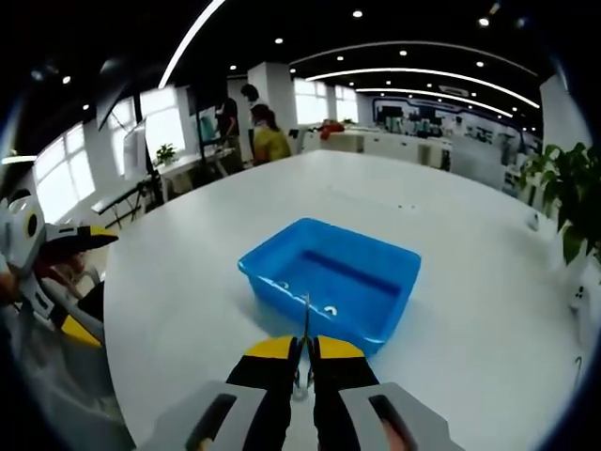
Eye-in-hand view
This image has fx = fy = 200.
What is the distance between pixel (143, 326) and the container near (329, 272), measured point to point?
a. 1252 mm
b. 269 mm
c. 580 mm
b
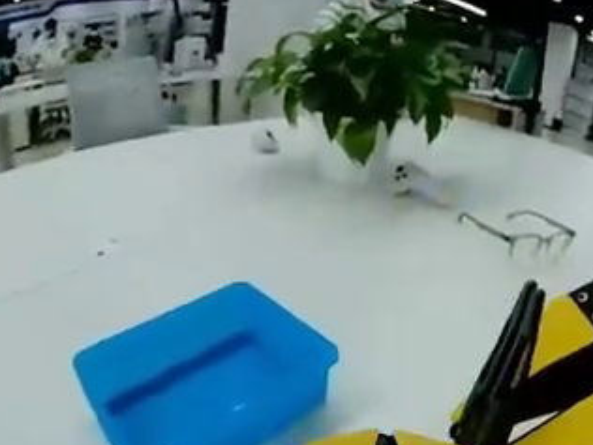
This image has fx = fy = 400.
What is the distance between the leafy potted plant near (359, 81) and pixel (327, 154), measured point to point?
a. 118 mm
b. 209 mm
b
